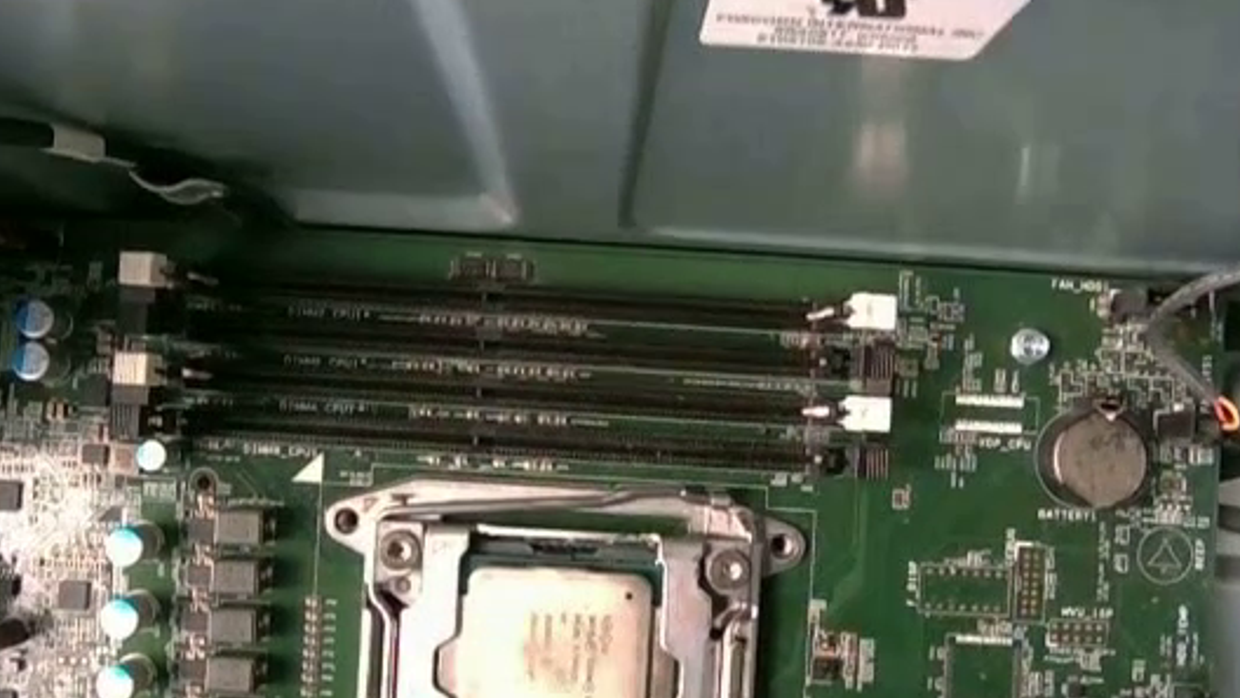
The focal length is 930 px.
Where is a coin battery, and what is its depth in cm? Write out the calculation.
Pixel: (1086, 454)
Endpoints: (1039, 459), (1147, 459)
Apparent size = 1147 - 1039 = 108 px
Actual size: about 2.2 cm
Depth = focal length * actual size / apparent size = 930 * 2.2 / 108 = 18.9 cm
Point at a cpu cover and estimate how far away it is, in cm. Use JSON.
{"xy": [435, 640], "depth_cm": 19.4}
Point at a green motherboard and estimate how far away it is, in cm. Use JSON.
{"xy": [975, 607], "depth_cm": 20.2}
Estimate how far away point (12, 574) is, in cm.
20.1
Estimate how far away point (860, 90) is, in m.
0.113
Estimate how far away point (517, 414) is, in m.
0.201
